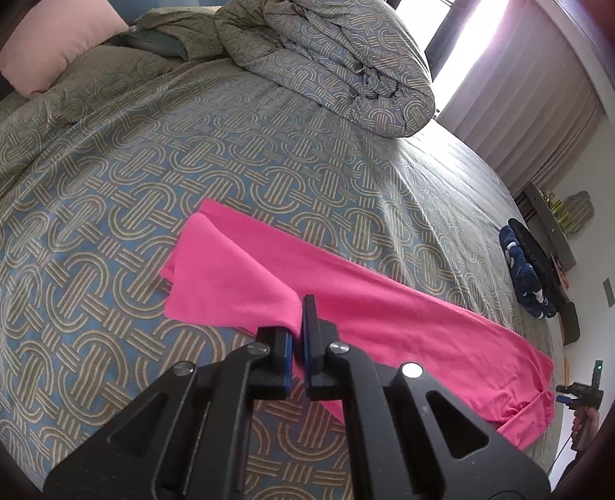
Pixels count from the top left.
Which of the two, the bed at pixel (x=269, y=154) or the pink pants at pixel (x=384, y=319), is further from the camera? the bed
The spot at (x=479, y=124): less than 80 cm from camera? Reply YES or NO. NO
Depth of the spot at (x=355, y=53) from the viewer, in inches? 17.2 in
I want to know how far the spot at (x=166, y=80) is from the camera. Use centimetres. 38.3 cm
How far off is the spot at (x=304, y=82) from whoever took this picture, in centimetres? 49.7 cm
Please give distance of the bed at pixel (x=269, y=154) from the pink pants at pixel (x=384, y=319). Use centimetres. 27.8 cm
